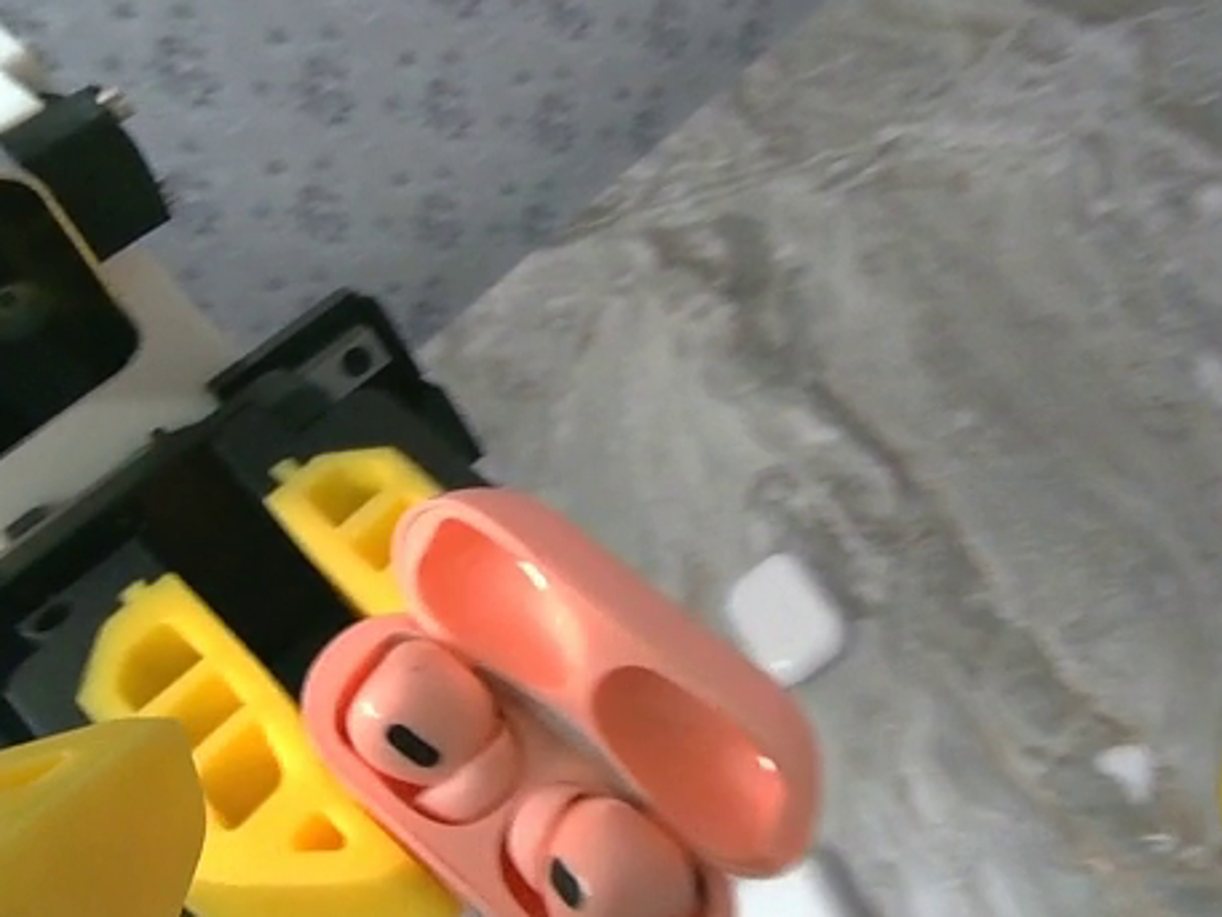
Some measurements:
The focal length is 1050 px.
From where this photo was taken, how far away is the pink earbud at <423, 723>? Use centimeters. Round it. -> 12 centimeters
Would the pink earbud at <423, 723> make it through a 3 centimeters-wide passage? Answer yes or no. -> yes
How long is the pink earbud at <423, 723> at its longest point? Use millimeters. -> 21 millimeters
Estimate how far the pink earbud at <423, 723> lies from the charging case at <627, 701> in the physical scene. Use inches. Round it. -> 1 inch
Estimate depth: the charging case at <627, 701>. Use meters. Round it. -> 0.12 meters
